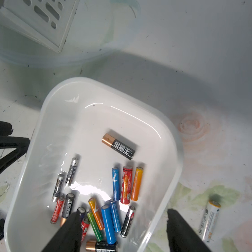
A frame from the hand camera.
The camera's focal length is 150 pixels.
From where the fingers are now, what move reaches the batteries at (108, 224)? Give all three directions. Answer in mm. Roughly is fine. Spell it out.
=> left by seventeen millimetres / down by one hundred twenty-eight millimetres / forward by seventy-nine millimetres
